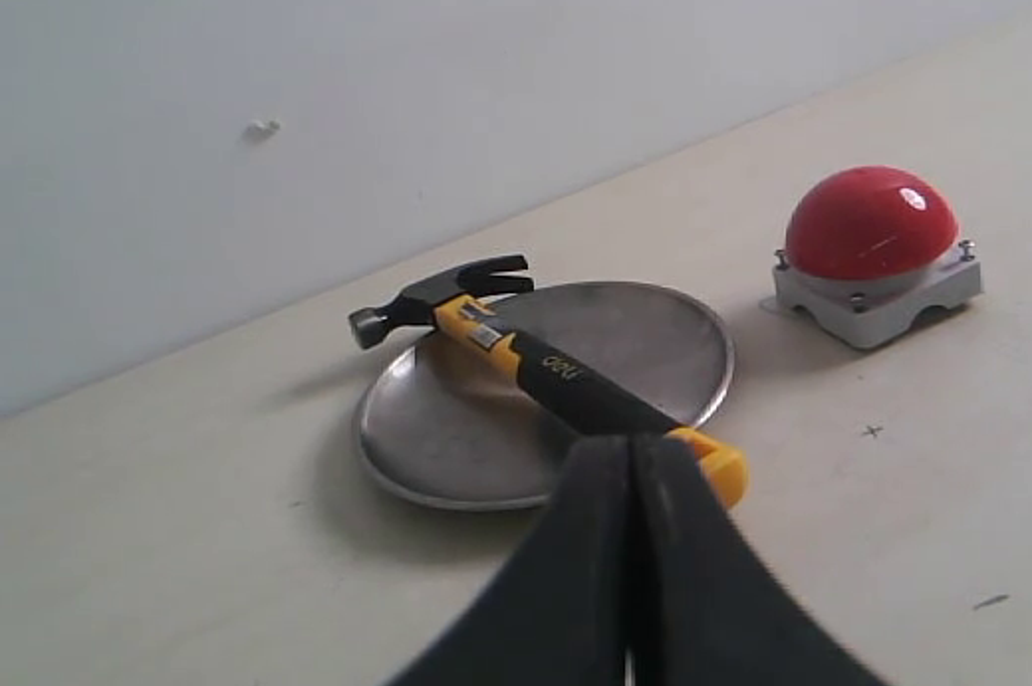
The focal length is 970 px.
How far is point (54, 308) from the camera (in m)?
0.621
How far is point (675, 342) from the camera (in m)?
0.535
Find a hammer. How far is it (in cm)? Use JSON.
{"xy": [443, 302], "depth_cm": 57.8}
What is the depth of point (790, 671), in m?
0.070
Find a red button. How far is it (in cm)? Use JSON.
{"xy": [872, 223], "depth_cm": 50.4}
